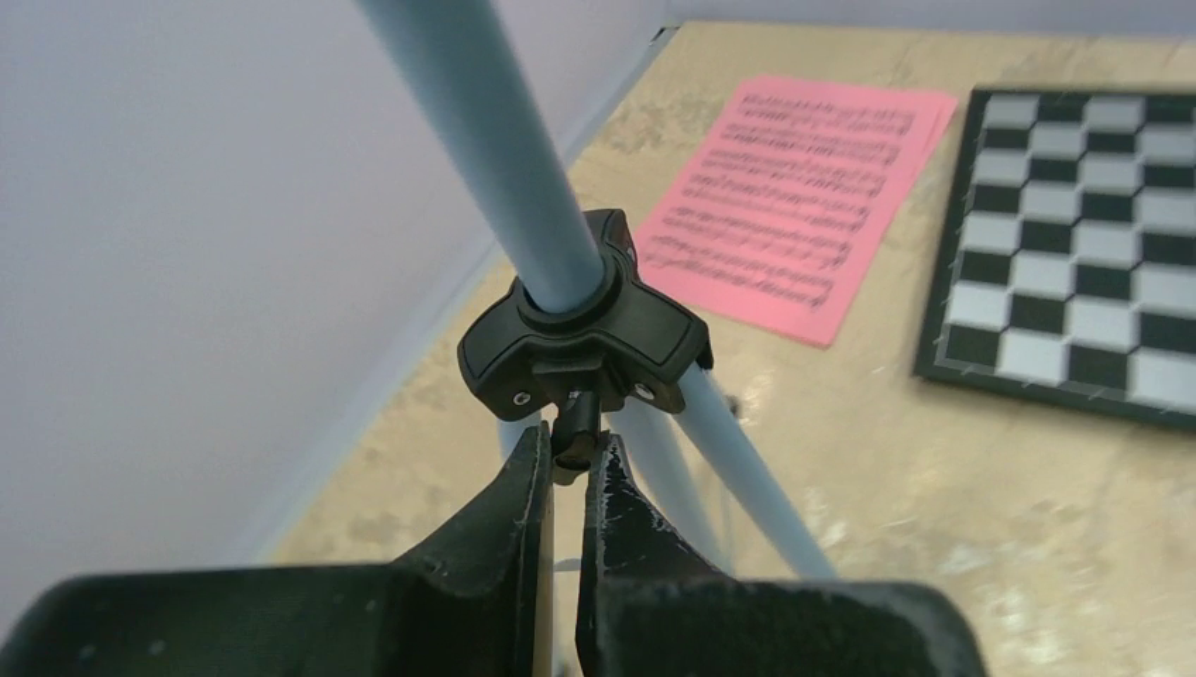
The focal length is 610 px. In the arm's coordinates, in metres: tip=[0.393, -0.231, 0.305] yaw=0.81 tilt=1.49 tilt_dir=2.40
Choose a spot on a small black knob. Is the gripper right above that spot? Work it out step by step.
Small black knob: pixel (574, 430)
Where the gripper would land: (574, 443)
Offset right in the image ≈ 0.004 m
Offset up in the image ≈ -0.004 m
Image right, in the arm's axes = (cos(yaw), sin(yaw)) = (cos(0.81), sin(0.81)) = (0.689, 0.724)
Image up, in the arm's axes = (-sin(yaw), cos(yaw)) = (-0.724, 0.689)
Move = offset right × image right + offset up × image up = 0.004 × (0.689, 0.724) + (-0.004) × (-0.724, 0.689) = (0.006, 0.000) m
Goal = tip + move = (0.393, -0.231) + (0.006, 0.000) = (0.399, -0.231) m
Length of the move = √(0.006² + 0.000²) = 0.006 m
Lined up (within 0.02 m)? 0.006 < 0.02, so yes
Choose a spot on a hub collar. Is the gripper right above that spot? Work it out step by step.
Hub collar: pixel (586, 339)
Where the gripper would land: (574, 443)
Offset right in the image ≈ 0.009 m
Offset up in the image ≈ 0.015 m
Image right, in the arm's axes = (cos(yaw), sin(yaw)) = (cos(0.81), sin(0.81)) = (0.689, 0.724)
Image up, in the arm's axes = (-sin(yaw), cos(yaw)) = (-0.724, 0.689)
Move = offset right × image right + offset up × image up = 0.009 × (0.689, 0.724) + 0.015 × (-0.724, 0.689) = (-0.005, 0.017) m
Goal = tip + move = (0.393, -0.231) + (-0.005, 0.017) = (0.388, -0.214) m
Length of the move = √((-0.005)² + 0.017²) = 0.018 m
Lined up (within 0.02 m)? 0.018 < 0.02, so yes
